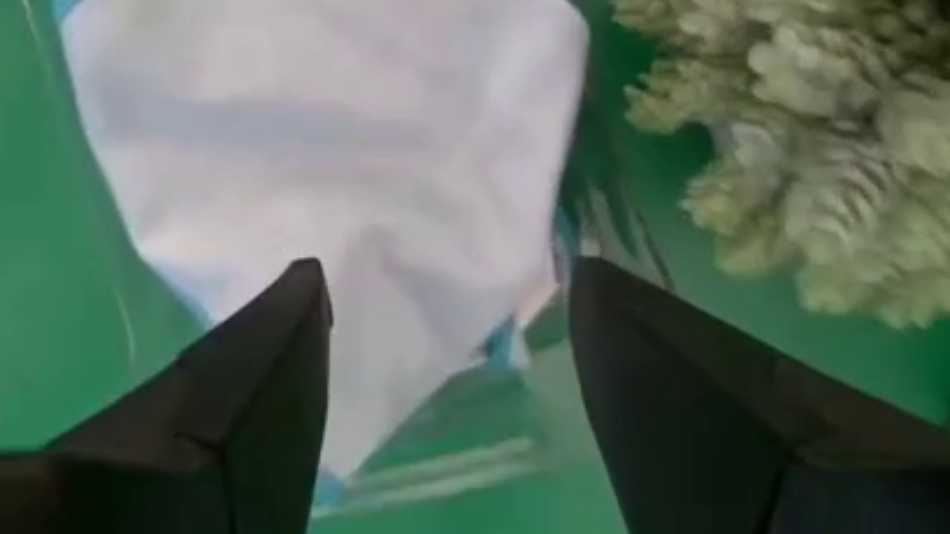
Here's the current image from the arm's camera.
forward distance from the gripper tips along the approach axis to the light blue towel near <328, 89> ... 99 millimetres
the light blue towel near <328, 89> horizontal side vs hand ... Left
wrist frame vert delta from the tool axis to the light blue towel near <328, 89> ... 9 millimetres up
